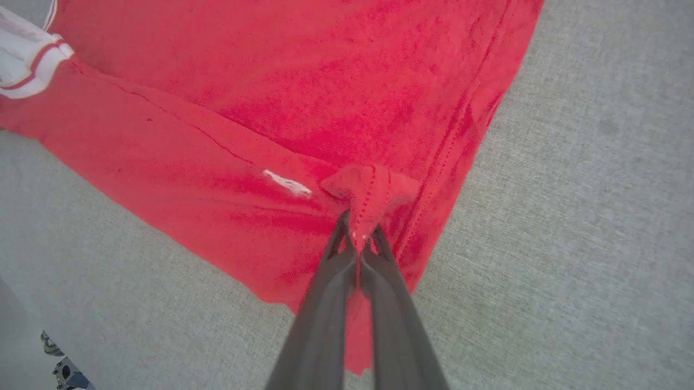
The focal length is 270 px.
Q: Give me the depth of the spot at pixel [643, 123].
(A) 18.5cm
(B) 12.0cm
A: B
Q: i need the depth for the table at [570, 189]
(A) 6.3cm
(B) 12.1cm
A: B
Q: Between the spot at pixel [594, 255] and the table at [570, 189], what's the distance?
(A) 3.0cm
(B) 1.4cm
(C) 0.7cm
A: A
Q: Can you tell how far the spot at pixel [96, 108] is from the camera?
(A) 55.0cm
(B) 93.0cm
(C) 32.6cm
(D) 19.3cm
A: D
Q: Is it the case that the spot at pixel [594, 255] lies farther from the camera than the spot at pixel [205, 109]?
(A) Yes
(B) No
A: B
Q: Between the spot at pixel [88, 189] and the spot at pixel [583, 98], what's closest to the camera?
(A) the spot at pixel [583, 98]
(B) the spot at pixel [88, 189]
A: A
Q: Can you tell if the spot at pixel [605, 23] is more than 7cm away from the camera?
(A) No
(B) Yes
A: B
